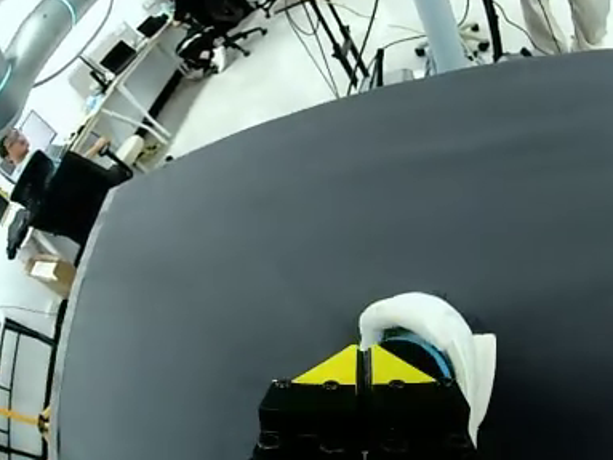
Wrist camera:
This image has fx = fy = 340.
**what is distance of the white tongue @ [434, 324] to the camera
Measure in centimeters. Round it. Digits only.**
15

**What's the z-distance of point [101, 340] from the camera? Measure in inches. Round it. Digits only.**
21

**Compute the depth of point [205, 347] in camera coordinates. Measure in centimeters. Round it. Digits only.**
38

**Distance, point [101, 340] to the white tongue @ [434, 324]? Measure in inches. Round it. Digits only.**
24

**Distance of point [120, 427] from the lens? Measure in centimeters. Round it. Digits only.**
41

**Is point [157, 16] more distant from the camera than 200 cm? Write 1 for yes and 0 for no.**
1

